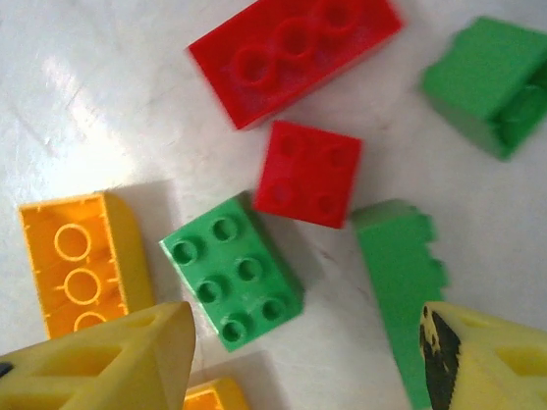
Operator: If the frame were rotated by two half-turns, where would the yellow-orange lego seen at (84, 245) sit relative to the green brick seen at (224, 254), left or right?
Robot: Left.
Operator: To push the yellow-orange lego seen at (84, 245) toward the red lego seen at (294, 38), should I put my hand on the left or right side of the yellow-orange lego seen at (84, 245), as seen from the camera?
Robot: Left.
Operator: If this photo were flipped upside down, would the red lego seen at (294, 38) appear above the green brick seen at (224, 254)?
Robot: No.
